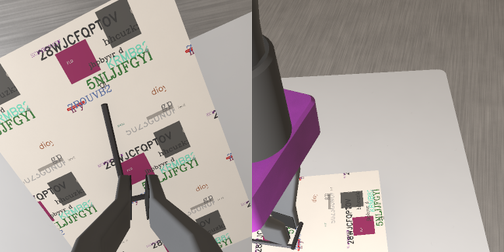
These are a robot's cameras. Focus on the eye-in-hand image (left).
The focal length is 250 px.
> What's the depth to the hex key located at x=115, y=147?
177 millimeters
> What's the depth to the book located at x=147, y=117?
175 millimeters
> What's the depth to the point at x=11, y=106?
168 millimeters
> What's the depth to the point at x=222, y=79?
192 millimeters
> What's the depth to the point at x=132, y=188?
194 millimeters
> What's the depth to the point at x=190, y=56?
163 millimeters
